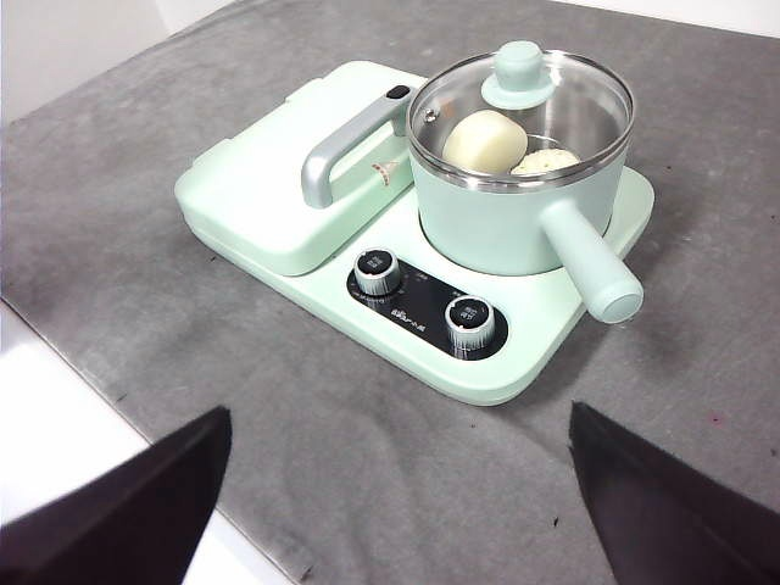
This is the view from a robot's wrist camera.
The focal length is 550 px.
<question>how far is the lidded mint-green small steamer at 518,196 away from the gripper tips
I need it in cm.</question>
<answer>25.4 centimetres</answer>
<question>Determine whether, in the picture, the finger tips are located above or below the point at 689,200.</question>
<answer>below</answer>
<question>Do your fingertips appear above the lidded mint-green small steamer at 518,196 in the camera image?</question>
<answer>no</answer>
